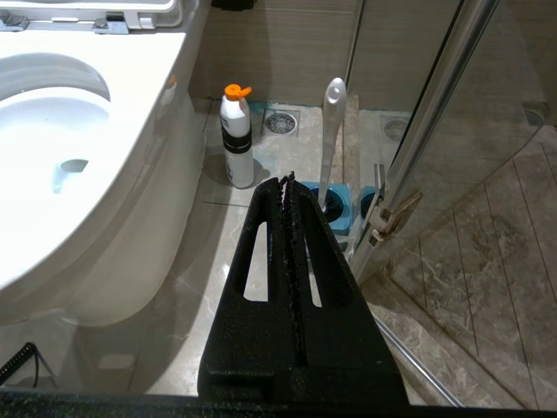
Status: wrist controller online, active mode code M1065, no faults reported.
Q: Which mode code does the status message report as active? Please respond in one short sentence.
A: The active mode code is M1065.
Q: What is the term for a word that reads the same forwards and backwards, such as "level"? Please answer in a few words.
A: It is a palindrome.
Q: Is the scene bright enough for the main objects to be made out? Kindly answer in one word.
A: Yes
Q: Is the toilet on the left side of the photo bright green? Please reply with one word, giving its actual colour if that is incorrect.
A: White
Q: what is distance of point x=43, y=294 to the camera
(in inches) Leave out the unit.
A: 16.1
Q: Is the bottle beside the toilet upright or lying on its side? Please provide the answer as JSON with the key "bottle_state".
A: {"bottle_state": "upright"}
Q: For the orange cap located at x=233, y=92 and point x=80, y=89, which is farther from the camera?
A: orange cap located at x=233, y=92
